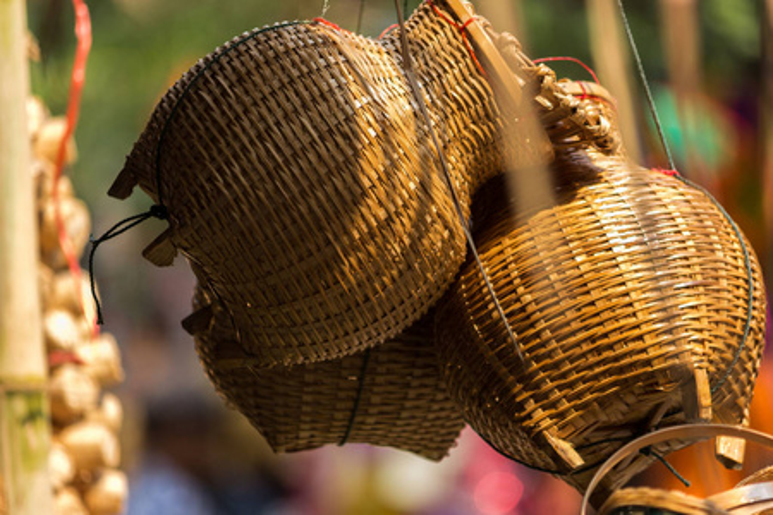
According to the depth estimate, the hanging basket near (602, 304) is 91.0 centimeters from the camera.
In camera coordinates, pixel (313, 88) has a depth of 89.5 centimeters.
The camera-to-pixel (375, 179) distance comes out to 89.5 centimeters.
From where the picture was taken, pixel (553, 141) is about 97.2 centimeters away.
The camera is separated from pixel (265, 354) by 94.2 centimeters.
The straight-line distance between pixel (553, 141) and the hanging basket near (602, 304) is 12.1 centimeters.
